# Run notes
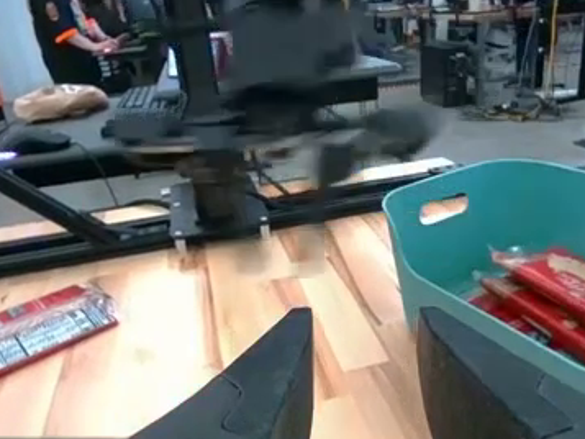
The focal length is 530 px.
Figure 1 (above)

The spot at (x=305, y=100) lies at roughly 275 mm from the camera.
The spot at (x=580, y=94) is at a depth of 4068 mm.
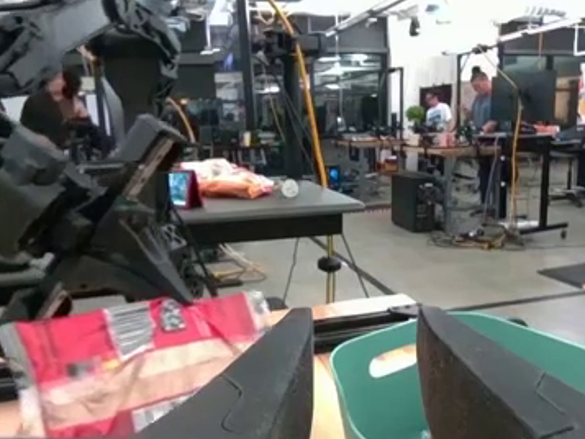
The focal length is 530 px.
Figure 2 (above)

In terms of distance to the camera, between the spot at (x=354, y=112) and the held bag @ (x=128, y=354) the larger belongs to the spot at (x=354, y=112).
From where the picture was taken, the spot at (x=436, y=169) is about 4884 mm away.
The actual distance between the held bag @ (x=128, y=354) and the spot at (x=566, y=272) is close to 3667 mm.
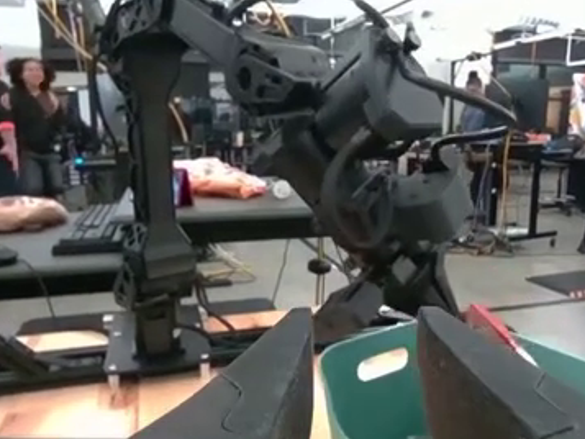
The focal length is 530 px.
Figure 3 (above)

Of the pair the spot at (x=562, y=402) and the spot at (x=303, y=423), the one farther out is the spot at (x=303, y=423).
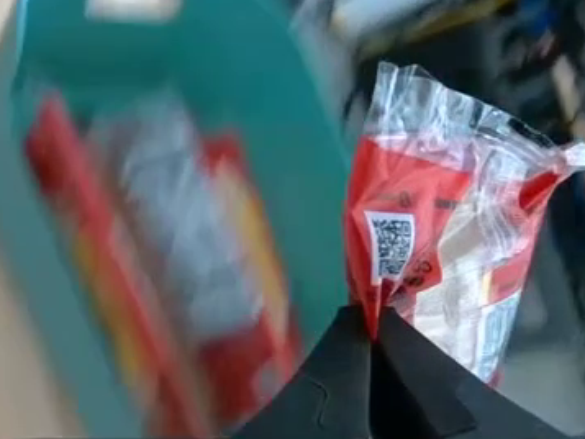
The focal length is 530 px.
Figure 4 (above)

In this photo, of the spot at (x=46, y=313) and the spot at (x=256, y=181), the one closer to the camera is the spot at (x=46, y=313).
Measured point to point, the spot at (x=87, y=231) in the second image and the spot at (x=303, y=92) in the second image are 1027 mm apart.
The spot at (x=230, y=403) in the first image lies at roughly 65 mm from the camera.
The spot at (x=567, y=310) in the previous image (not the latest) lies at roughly 2934 mm from the camera.
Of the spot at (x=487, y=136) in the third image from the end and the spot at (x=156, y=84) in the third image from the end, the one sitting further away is the spot at (x=487, y=136) in the third image from the end.
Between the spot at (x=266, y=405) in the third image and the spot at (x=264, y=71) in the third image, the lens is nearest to the spot at (x=266, y=405) in the third image.
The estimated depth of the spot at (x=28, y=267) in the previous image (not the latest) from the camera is 916 mm.
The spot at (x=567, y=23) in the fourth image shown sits 2267 mm from the camera.
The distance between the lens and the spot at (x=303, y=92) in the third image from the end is 1323 mm.
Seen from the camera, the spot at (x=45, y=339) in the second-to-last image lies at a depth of 756 mm.
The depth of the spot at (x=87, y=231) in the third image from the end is 363 mm.
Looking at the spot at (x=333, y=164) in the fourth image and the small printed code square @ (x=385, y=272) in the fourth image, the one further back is the spot at (x=333, y=164) in the fourth image.
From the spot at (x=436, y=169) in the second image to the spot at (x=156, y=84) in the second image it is 4536 mm.
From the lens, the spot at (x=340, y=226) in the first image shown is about 694 mm away.
